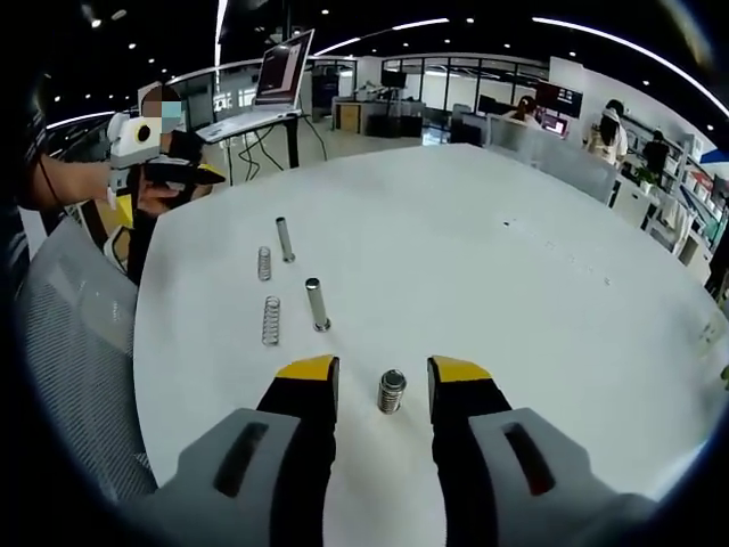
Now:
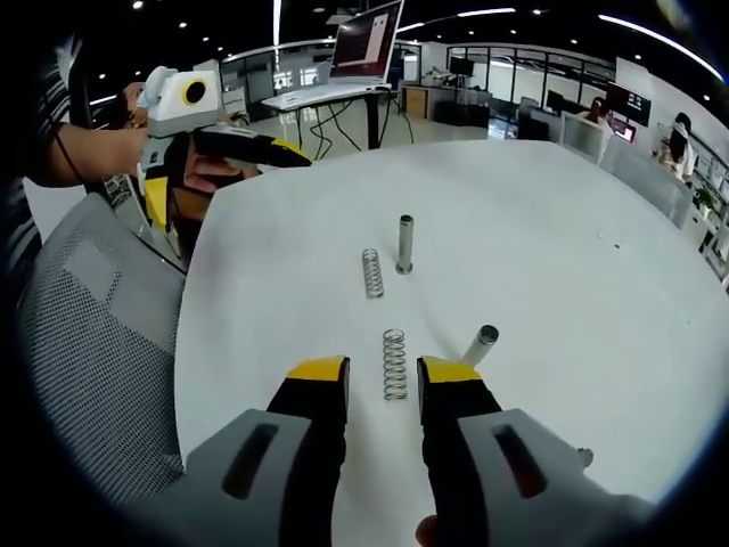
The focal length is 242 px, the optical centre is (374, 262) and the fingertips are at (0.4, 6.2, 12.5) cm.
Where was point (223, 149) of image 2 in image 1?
[165, 176]
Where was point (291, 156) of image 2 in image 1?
[218, 180]
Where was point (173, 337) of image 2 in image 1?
[130, 341]
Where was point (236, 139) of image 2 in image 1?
[174, 167]
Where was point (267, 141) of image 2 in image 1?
[197, 168]
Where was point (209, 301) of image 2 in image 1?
[160, 308]
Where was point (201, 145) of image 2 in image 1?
[148, 174]
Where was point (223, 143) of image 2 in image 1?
[165, 170]
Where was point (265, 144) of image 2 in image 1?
[196, 170]
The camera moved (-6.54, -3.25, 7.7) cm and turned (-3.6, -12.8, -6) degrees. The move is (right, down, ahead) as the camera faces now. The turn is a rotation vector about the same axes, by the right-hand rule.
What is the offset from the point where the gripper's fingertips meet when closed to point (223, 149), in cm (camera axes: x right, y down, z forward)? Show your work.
Match in image 1: (165, 176)
Lens distortion: too large to triangulate
Depth by eye ≈ 19.3 cm
Right of the camera ≈ -15.5 cm
Down from the camera ≈ -11.5 cm
Offset = (right, down, depth) − fingertips = (-15.5, -11.5, 19.3) − (0.4, 6.2, 12.5) = (-15.9, -17.7, 6.8) cm
Between the fingers? no
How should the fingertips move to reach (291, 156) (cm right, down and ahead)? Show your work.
Match in image 1: (218, 180)
Lens distortion: too large to triangulate
Depth by eye ≈ 21.7 cm
Right of the camera ≈ -8.4 cm
Down from the camera ≈ -10.6 cm
Offset = (right, down, depth) − fingertips = (-8.4, -10.6, 21.7) − (0.4, 6.2, 12.5) = (-8.8, -16.8, 9.2) cm
Between the fingers? no
